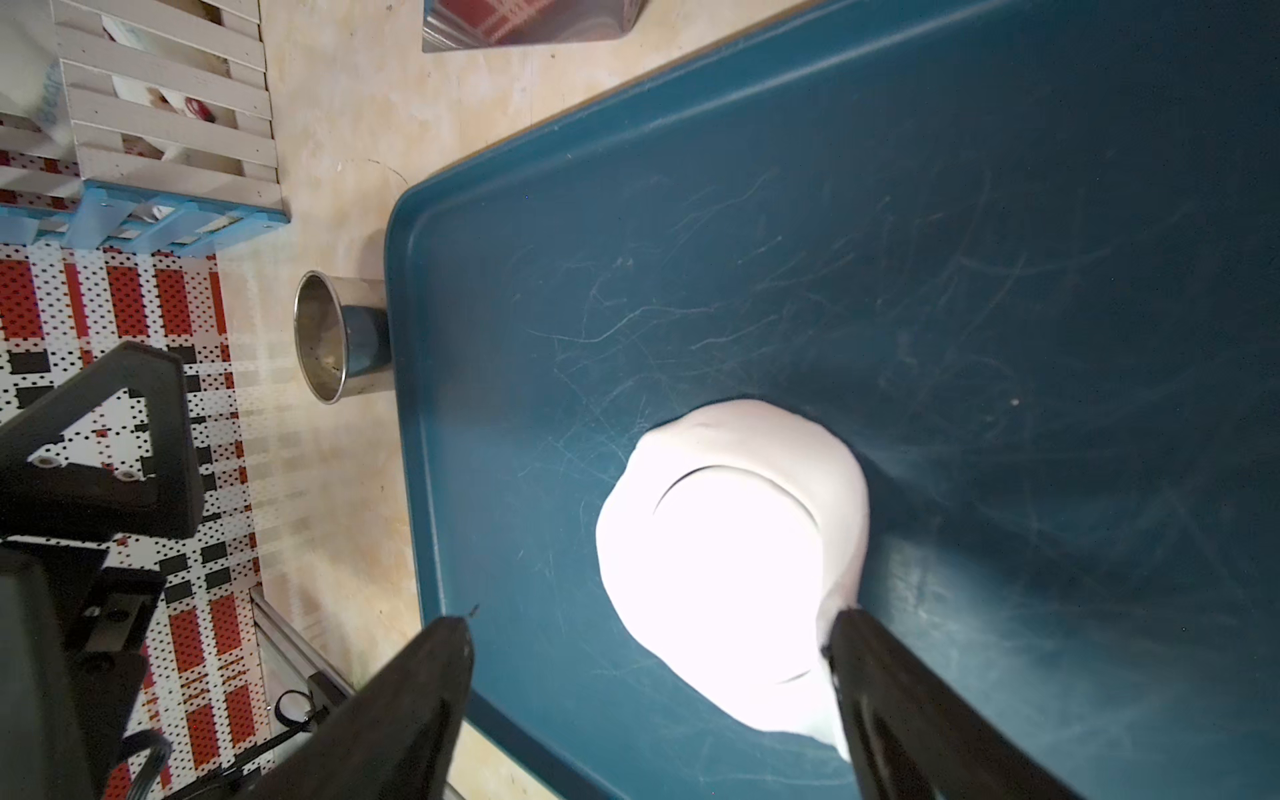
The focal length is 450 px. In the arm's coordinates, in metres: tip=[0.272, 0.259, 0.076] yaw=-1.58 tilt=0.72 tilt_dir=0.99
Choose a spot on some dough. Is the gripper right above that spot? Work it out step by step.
Dough: at (731, 529)
Spot straight below the gripper: (750, 555)
Gap right in the image ~ -0.007 m
Gap up in the image ~ 0.007 m
Image right, in the arm's axes = (cos(yaw), sin(yaw)) = (cos(-1.58), sin(-1.58)) = (-0.009, -1.000)
Image up, in the arm's axes = (-sin(yaw), cos(yaw)) = (1.000, -0.009)
Move = gap right * image right + gap up * image up = -0.007 * (-0.009, -1.000) + 0.007 * (1.000, -0.009) = (0.007, 0.007) m
Goal = tip + move = (0.272, 0.259) + (0.007, 0.007) = (0.279, 0.266) m
Length of the move = sqrt(0.007**2 + 0.007**2) = 0.010 m
Lined up (within 0.02 m)? 0.010 < 0.02, so yes
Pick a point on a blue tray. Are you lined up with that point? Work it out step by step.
Blue tray: at (927, 223)
Spot straight below the gripper: (750, 555)
Gap right in the image ~ 0.041 m
Gap up in the image ~ 0.088 m
Image right, in the arm's axes = (cos(yaw), sin(yaw)) = (cos(-1.58), sin(-1.58)) = (-0.009, -1.000)
Image up, in the arm's axes = (-sin(yaw), cos(yaw)) = (1.000, -0.009)
Move = gap right * image right + gap up * image up = 0.041 * (-0.009, -1.000) + 0.088 * (1.000, -0.009) = (0.088, -0.042) m
Goal = tip + move = (0.272, 0.259) + (0.088, -0.042) = (0.360, 0.217) m
Length of the move = sqrt(0.088**2 + (-0.042)**2) = 0.098 m
Lined up (within 0.02 m)? 0.098 >= 0.02, so no
